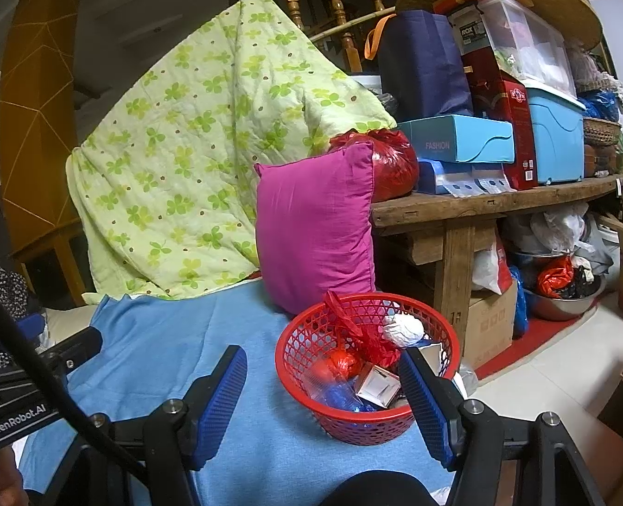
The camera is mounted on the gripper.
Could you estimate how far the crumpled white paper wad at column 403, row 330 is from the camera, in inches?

around 14.0 inches

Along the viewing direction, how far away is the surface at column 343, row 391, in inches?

around 13.9 inches

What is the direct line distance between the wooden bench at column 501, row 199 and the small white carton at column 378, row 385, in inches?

around 21.1 inches

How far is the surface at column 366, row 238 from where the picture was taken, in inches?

around 19.4 inches

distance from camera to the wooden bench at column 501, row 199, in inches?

around 22.4 inches

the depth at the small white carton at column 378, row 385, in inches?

around 13.2 inches

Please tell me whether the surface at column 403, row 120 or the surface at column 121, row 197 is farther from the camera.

the surface at column 121, row 197

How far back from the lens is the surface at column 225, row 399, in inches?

around 3.8 inches

